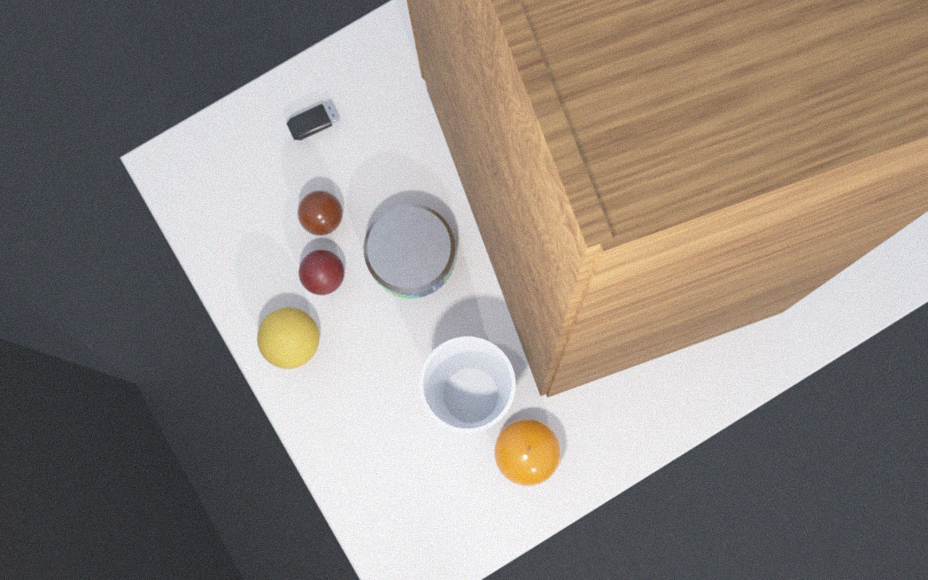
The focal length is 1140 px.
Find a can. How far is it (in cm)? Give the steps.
Location: (409, 251)
Edges: (391, 207), (429, 294)
Apparent span = √((429 − 391)² + (294 − 207)²) = 95 px
Actual span ≈ 8.8 cm
Depth = focal length × actual span / apparent span = 1140 × 8.8 / 95 = 105.6 cm
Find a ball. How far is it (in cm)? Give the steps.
Location: (321, 272)
Edges: (305, 256), (337, 288)
Apparent span = √((337 − 305)² + (288 − 256)²) = 45 px
Actual span ≈ 4.2 cm
Depth = focal length × actual span / apparent span = 1140 × 4.2 / 45 = 106.4 cm
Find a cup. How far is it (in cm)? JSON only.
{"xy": [467, 384], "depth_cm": 105.4}
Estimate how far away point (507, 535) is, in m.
1.031
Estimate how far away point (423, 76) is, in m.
1.104
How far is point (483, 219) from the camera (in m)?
0.973
